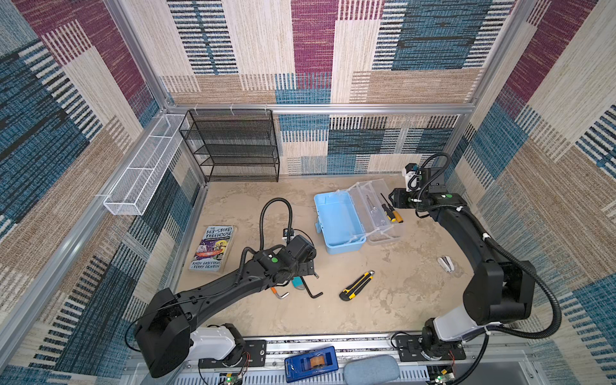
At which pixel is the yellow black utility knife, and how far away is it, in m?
(349, 293), 0.854 m
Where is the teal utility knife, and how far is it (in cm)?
(297, 282), 88.5 cm
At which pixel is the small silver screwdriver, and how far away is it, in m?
(373, 209), 0.951 m
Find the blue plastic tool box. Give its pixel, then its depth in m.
(339, 220), 1.065 m
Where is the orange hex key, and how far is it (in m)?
(273, 289), 0.872 m
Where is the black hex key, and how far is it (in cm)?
(320, 294), 86.5 cm
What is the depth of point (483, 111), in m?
0.931
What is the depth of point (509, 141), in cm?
80.8
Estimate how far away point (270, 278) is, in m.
0.554
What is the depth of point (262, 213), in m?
0.684
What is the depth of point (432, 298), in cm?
85.3
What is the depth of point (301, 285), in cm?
87.7
